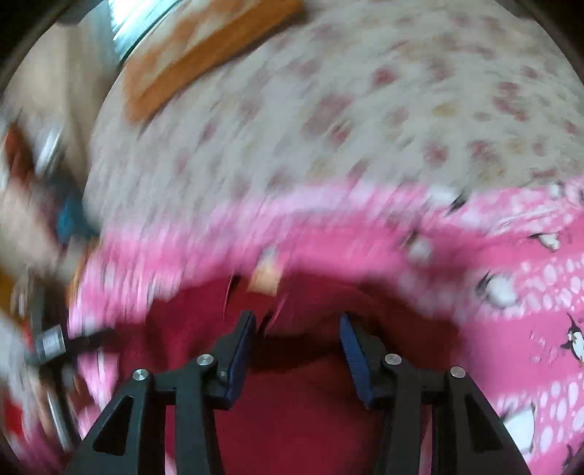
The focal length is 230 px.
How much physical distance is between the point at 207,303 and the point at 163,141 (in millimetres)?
303

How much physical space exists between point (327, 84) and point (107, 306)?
0.63m

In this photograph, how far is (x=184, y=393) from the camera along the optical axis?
0.06 m

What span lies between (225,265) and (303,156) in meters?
0.19

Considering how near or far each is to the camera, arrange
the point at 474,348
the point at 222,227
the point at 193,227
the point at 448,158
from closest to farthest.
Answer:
1. the point at 474,348
2. the point at 448,158
3. the point at 222,227
4. the point at 193,227

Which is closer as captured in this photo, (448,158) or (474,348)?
(474,348)

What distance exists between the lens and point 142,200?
427 millimetres

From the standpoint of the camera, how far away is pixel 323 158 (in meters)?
0.24

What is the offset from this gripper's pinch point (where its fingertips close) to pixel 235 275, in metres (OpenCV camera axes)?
(-0.083, -0.014, 0.182)

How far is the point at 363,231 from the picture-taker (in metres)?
0.23

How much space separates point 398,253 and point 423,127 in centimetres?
14.7

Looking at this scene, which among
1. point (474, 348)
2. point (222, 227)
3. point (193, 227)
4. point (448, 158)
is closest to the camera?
point (474, 348)

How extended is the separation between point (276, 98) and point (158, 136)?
0.25 m

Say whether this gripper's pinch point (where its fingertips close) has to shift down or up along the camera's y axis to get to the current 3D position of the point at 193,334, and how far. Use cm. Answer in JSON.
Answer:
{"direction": "down", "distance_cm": 6.3}

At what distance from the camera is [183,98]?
0.27 m

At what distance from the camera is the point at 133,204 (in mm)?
451

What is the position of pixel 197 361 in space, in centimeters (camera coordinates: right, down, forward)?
(-3.7, 3.9, 7.5)

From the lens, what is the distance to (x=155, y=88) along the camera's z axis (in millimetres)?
256

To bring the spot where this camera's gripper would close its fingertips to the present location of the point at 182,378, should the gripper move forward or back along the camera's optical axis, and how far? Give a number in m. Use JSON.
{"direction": "back", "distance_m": 0.064}

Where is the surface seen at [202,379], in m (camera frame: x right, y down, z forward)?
(-0.033, 0.043, 0.068)

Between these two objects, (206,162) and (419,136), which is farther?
(206,162)

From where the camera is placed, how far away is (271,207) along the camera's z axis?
10.20 inches

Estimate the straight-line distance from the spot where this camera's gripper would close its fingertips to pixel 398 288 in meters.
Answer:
0.13

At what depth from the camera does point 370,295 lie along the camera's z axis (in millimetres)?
198

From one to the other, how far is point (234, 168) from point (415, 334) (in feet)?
0.97

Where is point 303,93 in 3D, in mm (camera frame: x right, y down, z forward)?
(12, -201, 219)
